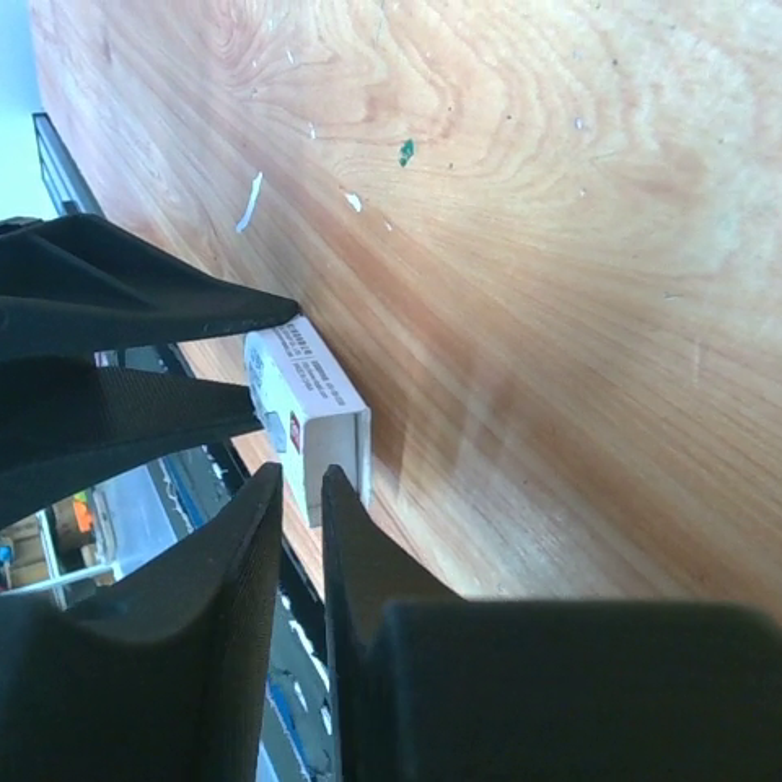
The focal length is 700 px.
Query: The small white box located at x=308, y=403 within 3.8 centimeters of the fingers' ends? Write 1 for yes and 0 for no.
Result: 1
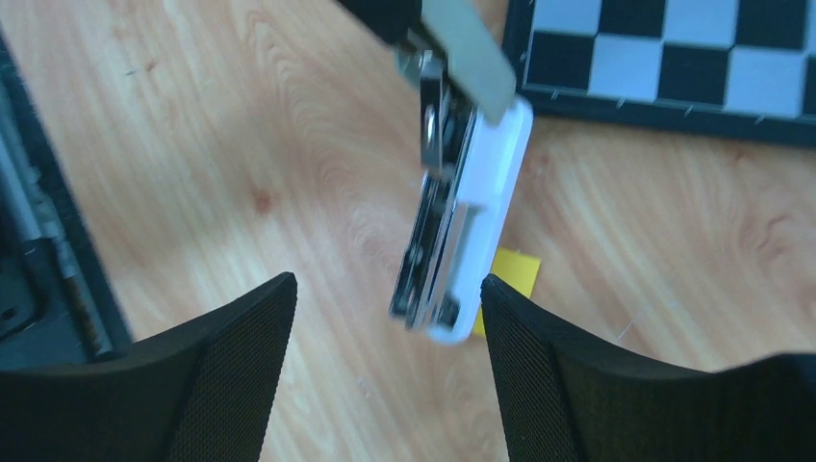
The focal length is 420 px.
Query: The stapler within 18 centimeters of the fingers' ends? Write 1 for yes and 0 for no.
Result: 1
